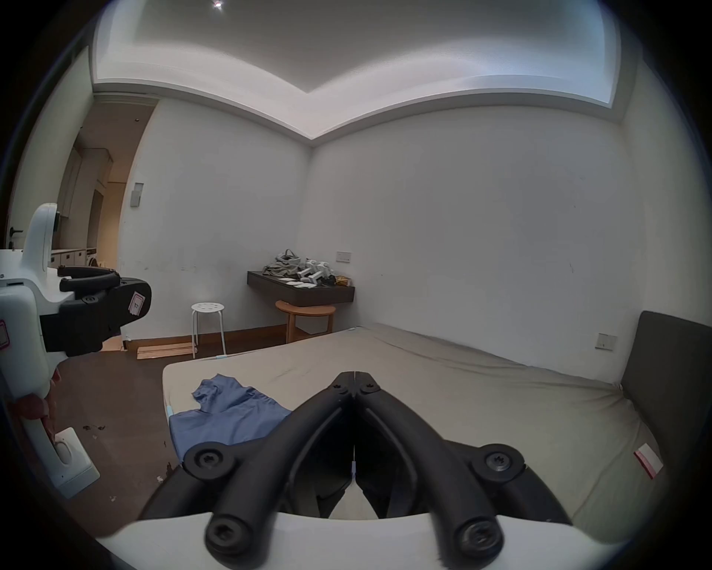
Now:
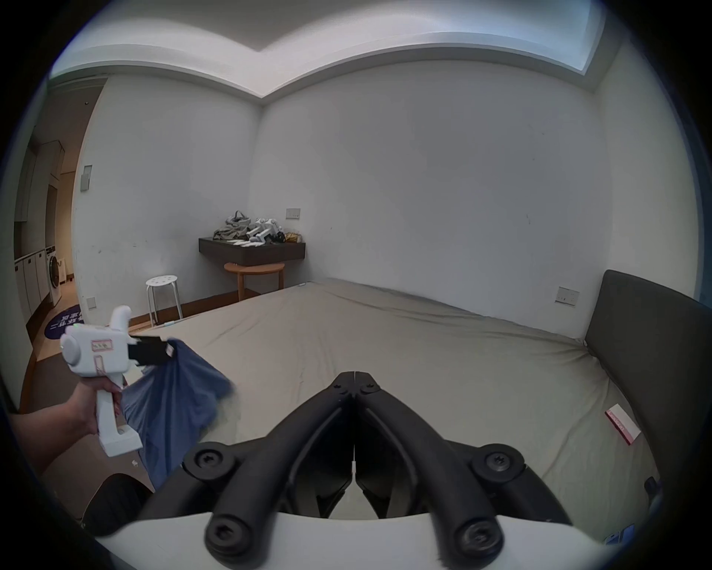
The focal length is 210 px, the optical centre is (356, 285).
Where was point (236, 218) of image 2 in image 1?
[286, 256]
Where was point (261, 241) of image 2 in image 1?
[313, 282]
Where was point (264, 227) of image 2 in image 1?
[316, 269]
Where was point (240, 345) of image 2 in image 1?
[298, 389]
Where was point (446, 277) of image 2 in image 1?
[493, 327]
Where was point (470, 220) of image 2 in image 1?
[517, 271]
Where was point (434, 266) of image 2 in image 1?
[481, 316]
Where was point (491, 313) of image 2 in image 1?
[534, 362]
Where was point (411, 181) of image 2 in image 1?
[461, 232]
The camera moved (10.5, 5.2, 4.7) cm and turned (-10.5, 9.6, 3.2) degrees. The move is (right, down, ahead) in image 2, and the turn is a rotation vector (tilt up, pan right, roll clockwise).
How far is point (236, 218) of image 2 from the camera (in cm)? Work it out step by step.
Same point in image 1: (286, 256)
Lens distortion: too large to triangulate
Depth by eye ~ 180.8 cm
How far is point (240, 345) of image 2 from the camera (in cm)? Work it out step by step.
Same point in image 1: (298, 389)
Lens distortion: too large to triangulate
Depth by eye ~ 66.2 cm
